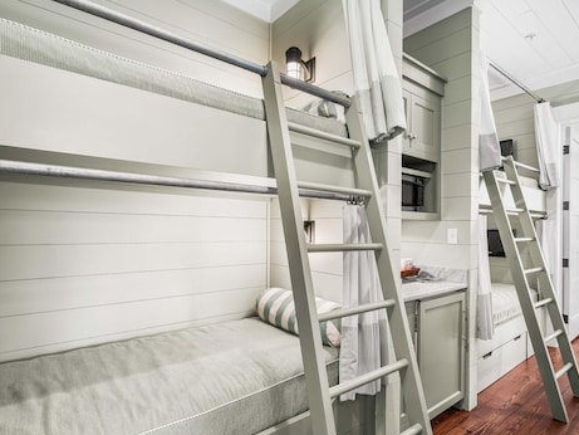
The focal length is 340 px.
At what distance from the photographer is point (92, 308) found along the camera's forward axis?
1.84 m

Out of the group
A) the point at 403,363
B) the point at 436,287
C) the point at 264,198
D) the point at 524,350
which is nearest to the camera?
the point at 403,363

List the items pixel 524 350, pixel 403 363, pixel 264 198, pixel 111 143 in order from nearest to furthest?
pixel 111 143 < pixel 403 363 < pixel 264 198 < pixel 524 350

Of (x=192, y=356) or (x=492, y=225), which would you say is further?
(x=492, y=225)

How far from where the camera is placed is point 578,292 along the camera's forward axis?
376 centimetres

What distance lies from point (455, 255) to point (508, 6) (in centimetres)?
190

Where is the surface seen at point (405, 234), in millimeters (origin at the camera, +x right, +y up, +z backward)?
(970, -146, -2831)

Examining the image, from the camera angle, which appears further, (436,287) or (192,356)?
(436,287)

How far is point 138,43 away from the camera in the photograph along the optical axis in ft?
6.78

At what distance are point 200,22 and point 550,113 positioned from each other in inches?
137

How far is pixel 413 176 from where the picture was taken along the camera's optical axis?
2.48 m

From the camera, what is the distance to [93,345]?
5.99ft

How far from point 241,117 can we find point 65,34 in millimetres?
1337

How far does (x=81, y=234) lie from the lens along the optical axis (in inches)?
71.9

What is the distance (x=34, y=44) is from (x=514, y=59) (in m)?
3.89

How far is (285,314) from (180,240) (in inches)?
32.3

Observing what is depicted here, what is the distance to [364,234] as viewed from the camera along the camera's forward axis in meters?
1.64

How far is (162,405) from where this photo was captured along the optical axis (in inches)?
45.6

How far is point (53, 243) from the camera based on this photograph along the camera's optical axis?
1.75 m

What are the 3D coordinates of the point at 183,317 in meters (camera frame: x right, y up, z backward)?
(-0.68, -0.64, -2.15)

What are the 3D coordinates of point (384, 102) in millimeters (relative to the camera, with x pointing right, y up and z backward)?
(444, 532, -1584)

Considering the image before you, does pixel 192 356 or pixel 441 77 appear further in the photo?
pixel 441 77

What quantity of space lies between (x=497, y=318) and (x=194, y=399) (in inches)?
97.3
